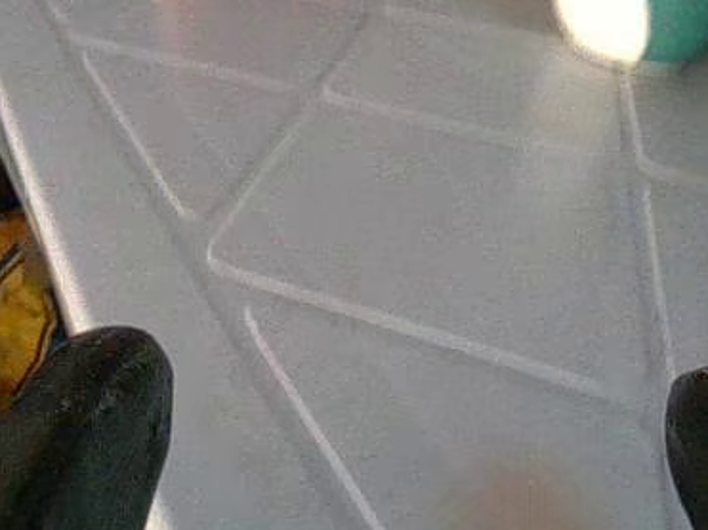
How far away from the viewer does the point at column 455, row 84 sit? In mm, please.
I'd say 285 mm.
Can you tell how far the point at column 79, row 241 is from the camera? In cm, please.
Its depth is about 19.1 cm.
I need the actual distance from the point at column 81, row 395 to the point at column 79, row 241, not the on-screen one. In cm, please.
It's about 12.2 cm.
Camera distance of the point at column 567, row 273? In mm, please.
Somewhere near 190 mm.
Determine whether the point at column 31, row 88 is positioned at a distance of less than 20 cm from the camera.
Nope
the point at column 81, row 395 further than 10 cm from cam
Nope
